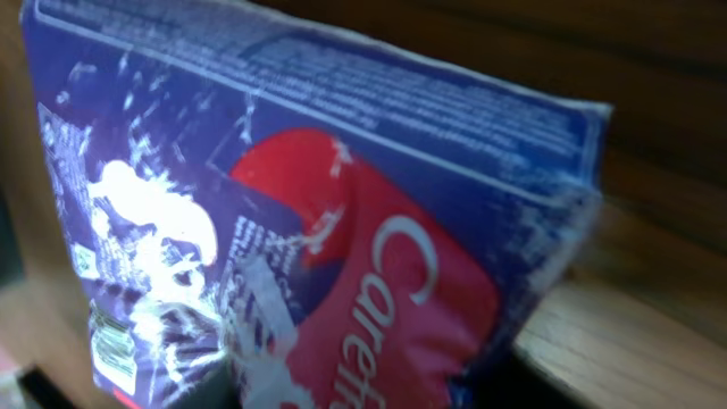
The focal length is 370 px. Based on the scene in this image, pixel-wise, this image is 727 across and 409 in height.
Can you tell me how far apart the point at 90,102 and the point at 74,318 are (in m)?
0.29

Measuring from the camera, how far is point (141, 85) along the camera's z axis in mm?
86

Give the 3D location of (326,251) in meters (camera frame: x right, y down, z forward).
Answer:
(-0.006, 0.009, 0.067)

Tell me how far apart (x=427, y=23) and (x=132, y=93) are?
73 millimetres

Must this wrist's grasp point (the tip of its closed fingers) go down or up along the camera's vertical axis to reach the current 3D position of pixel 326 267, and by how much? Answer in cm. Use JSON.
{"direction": "up", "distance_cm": 2.3}

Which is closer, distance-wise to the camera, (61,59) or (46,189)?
(61,59)

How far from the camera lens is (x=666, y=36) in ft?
0.22

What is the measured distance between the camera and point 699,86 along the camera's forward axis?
66mm

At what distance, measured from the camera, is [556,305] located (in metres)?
0.09

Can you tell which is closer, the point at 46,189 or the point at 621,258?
the point at 621,258

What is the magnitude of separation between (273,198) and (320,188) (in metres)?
0.01

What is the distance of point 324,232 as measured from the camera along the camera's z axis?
2.67 inches

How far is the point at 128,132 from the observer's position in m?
0.09

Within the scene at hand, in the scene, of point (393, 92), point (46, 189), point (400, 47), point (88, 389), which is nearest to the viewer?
point (393, 92)

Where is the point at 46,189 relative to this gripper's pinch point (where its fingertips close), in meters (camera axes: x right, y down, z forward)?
(-0.208, -0.044, 0.147)

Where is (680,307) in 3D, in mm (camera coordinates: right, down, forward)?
(69, 22, 78)

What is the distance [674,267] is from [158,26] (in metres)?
0.12

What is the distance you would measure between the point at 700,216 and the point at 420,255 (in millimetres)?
58

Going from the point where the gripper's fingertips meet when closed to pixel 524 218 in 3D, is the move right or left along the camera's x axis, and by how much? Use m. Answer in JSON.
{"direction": "right", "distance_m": 0.026}

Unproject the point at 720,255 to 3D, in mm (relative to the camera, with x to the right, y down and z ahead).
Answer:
(71, 10, 72)

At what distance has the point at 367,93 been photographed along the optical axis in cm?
6.7

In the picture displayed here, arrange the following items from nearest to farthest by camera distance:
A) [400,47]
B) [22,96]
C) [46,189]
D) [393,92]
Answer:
[393,92]
[400,47]
[22,96]
[46,189]

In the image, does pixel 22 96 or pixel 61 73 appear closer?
pixel 61 73

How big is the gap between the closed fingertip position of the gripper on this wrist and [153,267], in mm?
61

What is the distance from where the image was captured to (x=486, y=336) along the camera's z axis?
0.193 ft

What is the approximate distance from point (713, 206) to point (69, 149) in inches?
6.13

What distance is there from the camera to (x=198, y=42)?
80 millimetres
